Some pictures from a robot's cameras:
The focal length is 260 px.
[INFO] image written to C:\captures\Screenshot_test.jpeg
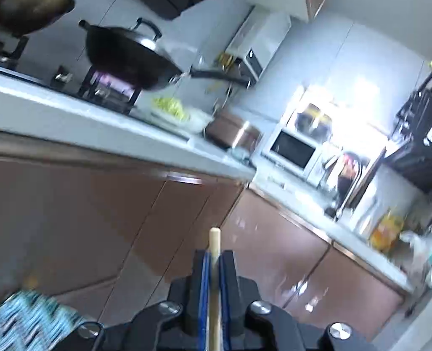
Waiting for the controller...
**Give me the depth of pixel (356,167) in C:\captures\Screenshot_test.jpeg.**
140.6 centimeters, roughly.

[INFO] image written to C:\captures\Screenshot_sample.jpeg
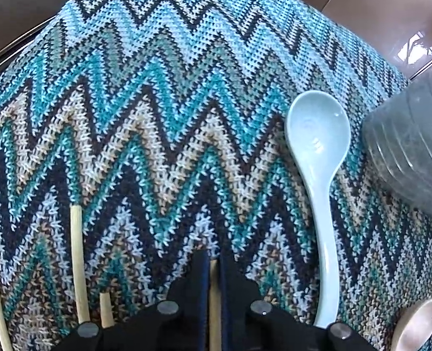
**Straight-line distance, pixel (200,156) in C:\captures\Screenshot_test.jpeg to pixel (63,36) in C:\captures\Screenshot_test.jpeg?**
Somewhere around 63.0 centimeters.

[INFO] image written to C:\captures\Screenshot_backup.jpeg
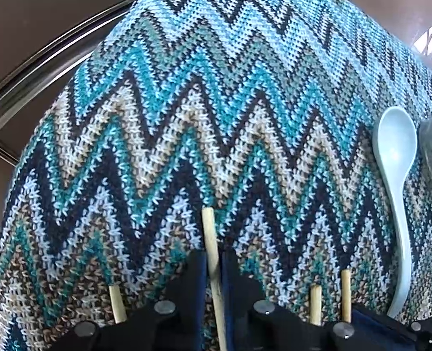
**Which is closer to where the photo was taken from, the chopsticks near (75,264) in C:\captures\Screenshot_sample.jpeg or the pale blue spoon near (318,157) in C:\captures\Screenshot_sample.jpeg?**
The closer one is the chopsticks.

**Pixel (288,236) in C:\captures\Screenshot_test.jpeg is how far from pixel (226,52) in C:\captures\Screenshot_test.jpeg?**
Close to 104.5 centimeters.

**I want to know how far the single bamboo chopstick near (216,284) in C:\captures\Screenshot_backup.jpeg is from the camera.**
Roughly 11.6 centimeters from the viewpoint.

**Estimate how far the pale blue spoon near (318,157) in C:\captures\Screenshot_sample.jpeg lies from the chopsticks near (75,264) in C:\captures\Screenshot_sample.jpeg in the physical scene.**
Close to 14.4 centimeters.

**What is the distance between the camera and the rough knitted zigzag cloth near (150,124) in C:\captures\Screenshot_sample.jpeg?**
13.7 centimeters from the camera.

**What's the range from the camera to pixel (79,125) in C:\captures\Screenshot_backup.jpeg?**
It's 12.2 centimeters away.

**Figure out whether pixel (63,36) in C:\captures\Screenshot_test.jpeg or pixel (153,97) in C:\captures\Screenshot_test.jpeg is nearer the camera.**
Pixel (63,36) in C:\captures\Screenshot_test.jpeg is nearer the lens.

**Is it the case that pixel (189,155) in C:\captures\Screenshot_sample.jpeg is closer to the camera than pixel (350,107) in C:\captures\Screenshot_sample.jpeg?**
Yes.

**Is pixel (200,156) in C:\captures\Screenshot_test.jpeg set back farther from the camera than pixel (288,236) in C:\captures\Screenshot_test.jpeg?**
No.

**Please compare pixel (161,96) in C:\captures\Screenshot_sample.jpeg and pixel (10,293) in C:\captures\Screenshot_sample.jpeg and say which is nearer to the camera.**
Pixel (10,293) in C:\captures\Screenshot_sample.jpeg is the nearer one.

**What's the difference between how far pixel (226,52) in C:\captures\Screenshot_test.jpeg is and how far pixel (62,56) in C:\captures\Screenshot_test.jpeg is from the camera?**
It's 66.6 centimeters deeper.

